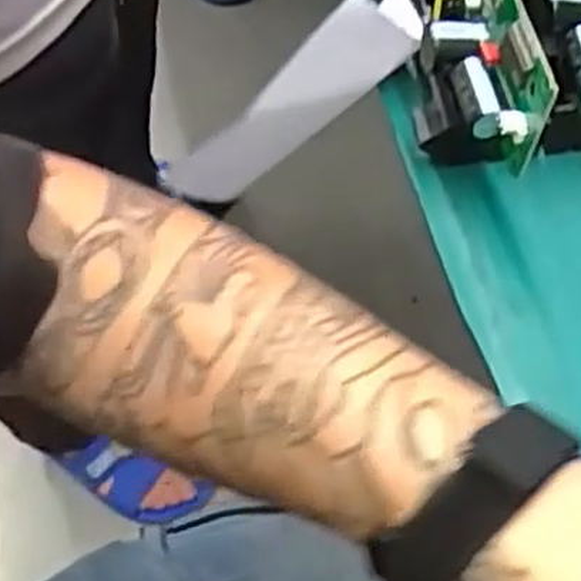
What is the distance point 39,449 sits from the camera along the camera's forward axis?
113.4cm

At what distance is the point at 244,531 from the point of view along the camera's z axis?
0.565m

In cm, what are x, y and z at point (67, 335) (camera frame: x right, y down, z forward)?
(-6.9, 1.4, 32.1)

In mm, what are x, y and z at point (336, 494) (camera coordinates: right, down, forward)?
(14, 60, 290)

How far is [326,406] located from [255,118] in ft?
0.740

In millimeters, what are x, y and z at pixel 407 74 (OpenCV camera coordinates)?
(63, -114, 510)

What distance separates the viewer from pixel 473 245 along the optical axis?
1.438 ft

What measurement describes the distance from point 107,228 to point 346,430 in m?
0.103

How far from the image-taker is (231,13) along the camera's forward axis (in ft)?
5.279

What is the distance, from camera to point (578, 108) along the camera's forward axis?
452 millimetres

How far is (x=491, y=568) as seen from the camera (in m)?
0.260

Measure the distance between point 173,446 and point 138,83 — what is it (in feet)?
2.339

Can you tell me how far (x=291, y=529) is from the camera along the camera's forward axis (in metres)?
0.564

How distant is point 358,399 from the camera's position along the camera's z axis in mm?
288

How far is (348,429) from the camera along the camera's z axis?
0.932 ft
